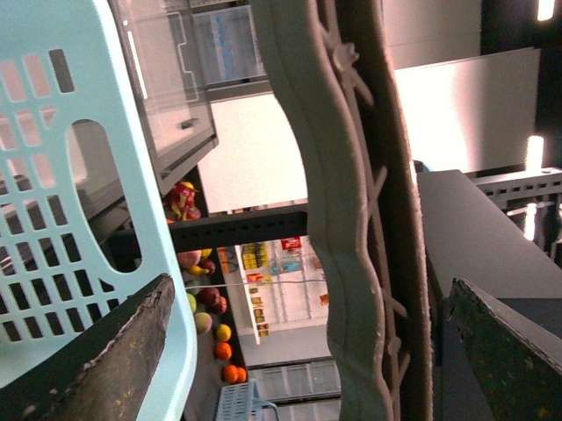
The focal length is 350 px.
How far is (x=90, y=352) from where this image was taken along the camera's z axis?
67mm

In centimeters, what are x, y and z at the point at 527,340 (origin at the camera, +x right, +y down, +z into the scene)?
(5.1, 2.6, 7.1)

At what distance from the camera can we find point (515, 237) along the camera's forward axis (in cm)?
36.4

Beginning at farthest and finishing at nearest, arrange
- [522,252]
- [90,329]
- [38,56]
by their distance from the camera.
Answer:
[522,252] > [38,56] > [90,329]

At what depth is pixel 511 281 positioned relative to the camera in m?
0.291

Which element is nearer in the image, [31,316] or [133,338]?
[133,338]

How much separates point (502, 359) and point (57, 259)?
26.7 cm

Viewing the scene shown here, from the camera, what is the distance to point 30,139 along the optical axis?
0.722 feet

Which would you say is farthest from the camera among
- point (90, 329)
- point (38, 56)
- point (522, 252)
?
point (522, 252)

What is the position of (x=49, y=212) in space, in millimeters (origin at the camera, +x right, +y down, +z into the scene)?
(-153, -1, 229)

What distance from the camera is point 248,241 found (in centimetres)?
69.0

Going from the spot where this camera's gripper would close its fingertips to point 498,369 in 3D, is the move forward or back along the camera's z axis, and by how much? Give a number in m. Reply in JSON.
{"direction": "back", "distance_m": 0.022}

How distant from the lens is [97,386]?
0.213ft

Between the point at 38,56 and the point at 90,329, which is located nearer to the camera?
the point at 90,329

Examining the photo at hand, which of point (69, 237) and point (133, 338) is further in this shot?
point (69, 237)

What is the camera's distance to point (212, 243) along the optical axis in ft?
2.266

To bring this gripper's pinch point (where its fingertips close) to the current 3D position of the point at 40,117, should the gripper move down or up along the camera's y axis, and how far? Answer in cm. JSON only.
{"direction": "up", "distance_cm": 8.0}

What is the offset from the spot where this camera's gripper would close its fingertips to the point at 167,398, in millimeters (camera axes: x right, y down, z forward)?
(-81, 97, 121)

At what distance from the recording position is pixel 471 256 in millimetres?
337

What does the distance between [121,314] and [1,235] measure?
214 mm

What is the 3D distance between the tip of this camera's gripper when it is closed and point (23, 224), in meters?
0.220

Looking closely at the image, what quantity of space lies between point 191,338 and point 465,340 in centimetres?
21.9

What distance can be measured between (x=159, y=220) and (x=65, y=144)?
7.6 cm

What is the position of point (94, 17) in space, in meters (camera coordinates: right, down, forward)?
(-0.108, -0.115, 0.202)

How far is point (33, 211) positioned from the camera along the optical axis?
239 millimetres

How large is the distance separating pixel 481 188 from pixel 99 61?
69.8 cm

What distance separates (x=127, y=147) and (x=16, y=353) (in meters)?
0.175
